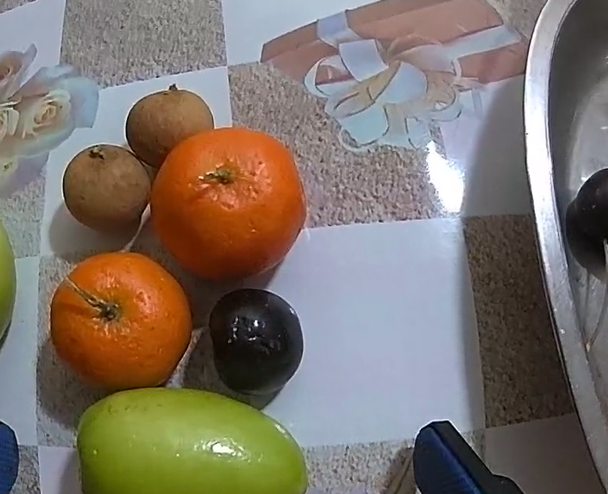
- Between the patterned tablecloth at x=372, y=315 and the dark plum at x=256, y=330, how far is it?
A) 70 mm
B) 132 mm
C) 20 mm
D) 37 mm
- D
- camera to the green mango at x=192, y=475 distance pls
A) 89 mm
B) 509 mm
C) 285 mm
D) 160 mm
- A
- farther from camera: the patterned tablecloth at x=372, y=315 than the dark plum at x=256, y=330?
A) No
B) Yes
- B
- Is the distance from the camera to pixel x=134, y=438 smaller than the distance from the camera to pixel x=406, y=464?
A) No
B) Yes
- B
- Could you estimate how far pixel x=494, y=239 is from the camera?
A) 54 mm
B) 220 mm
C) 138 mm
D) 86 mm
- C
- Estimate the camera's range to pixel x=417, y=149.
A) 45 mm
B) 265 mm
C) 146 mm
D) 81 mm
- C
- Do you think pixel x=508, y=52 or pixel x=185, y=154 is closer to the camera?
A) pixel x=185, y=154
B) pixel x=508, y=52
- A
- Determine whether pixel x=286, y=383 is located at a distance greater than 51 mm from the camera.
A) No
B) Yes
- B
